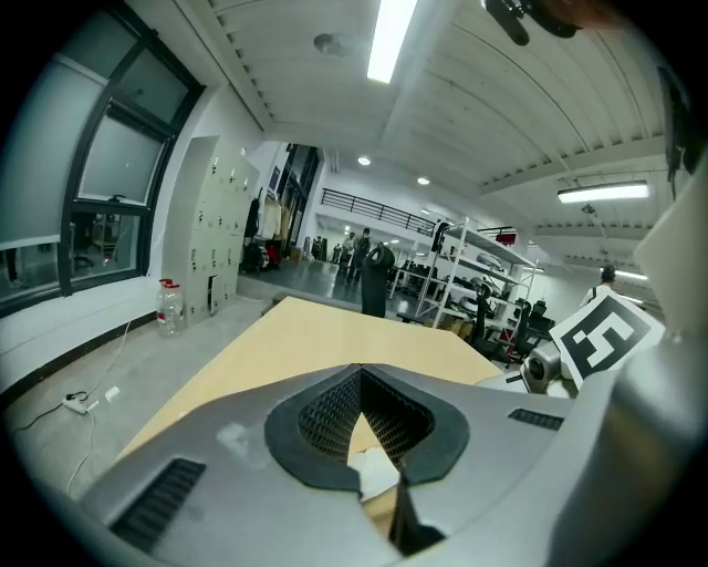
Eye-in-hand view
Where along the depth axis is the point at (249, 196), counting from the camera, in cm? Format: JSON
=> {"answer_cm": 175.4}
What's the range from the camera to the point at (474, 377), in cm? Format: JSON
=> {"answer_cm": 48.6}
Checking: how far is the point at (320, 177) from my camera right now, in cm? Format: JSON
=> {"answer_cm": 436.4}
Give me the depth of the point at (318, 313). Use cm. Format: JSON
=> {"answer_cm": 73.6}
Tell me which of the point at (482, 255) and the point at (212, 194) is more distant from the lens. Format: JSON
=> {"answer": "point at (482, 255)"}
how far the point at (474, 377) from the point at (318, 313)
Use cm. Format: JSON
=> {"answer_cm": 67.7}
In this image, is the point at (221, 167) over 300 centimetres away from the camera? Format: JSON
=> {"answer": false}
